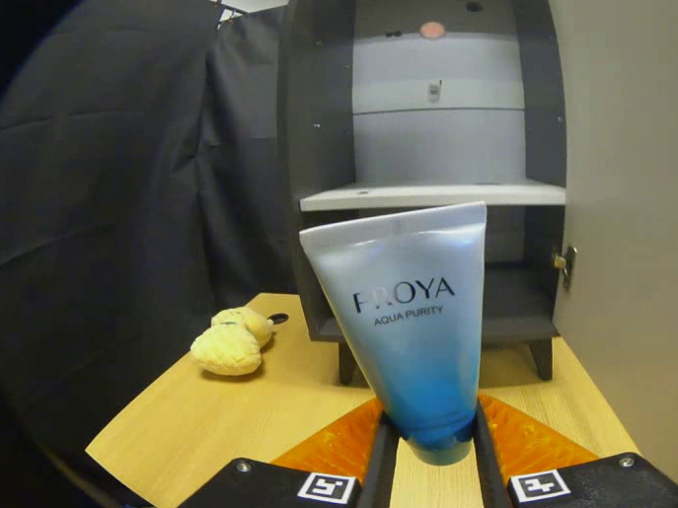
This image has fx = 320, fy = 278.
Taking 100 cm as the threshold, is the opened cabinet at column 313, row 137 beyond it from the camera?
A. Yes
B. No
B
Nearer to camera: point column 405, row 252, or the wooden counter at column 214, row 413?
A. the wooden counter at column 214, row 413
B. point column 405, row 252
B
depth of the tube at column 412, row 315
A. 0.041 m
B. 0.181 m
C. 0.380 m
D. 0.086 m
D
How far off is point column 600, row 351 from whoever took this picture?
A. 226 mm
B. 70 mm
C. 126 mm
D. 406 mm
A
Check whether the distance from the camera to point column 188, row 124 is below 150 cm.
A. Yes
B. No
A
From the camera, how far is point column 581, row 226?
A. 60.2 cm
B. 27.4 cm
B
